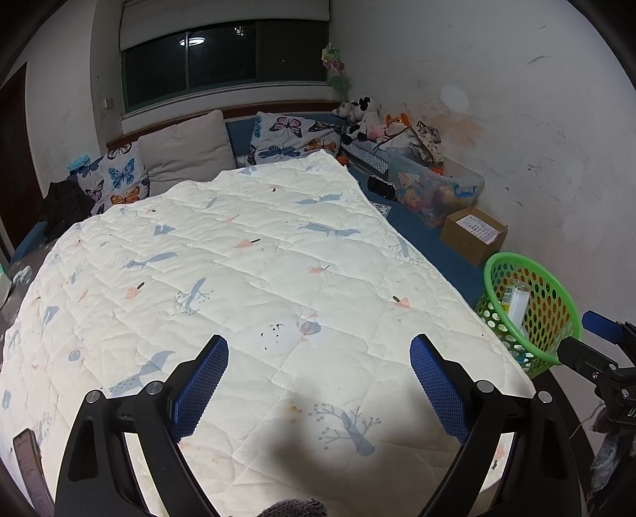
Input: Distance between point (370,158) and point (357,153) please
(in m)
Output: 0.159 m.
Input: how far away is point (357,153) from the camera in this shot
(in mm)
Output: 1448 mm.
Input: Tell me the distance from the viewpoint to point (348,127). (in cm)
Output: 151.7 cm.
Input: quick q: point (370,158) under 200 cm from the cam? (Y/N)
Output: Y.
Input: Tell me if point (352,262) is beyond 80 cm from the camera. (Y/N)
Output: N.
